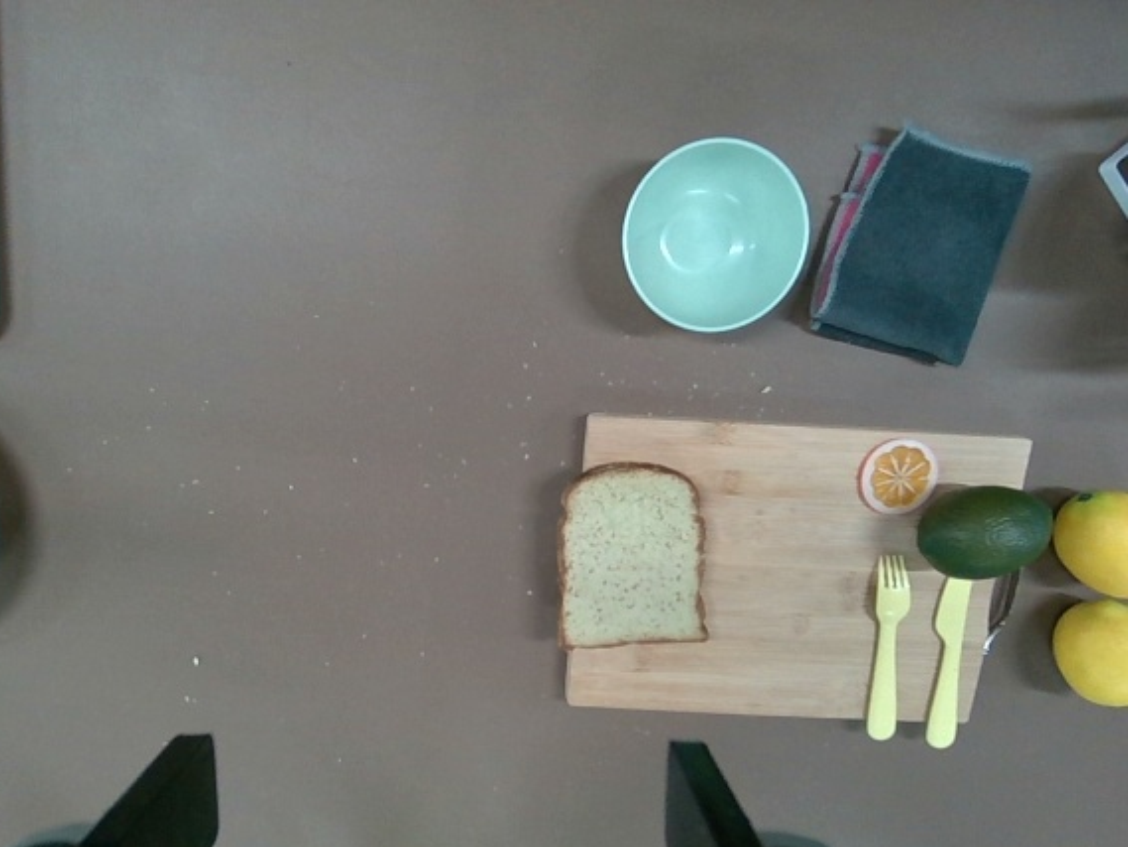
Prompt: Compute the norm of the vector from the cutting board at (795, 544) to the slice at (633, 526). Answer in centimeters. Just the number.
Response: 13.0

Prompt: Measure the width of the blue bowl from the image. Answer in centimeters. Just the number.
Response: 11.8

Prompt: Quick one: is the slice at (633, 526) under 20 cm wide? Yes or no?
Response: yes

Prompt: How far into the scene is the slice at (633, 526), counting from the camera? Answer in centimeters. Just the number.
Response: 56.3

